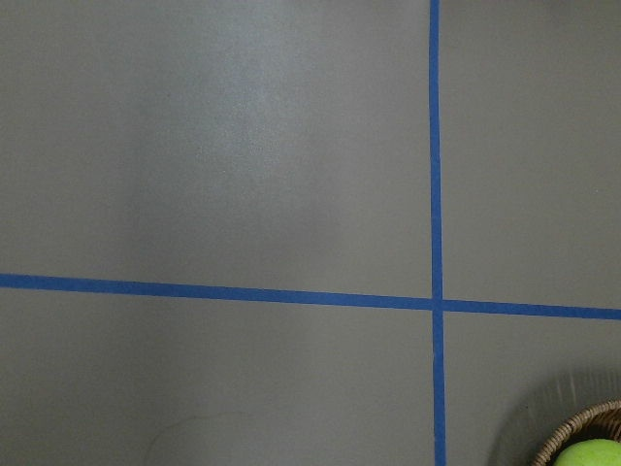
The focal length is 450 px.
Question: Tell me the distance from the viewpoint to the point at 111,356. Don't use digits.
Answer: thirty-three centimetres

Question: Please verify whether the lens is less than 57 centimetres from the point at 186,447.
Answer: yes

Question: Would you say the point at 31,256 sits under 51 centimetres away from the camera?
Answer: yes

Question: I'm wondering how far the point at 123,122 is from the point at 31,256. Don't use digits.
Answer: thirteen centimetres

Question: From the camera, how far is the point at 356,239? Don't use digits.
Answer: thirty-nine centimetres

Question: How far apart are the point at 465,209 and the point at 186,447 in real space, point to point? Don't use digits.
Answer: thirty-one centimetres

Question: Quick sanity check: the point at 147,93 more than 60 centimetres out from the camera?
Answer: no

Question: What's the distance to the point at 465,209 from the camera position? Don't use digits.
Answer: forty-two centimetres

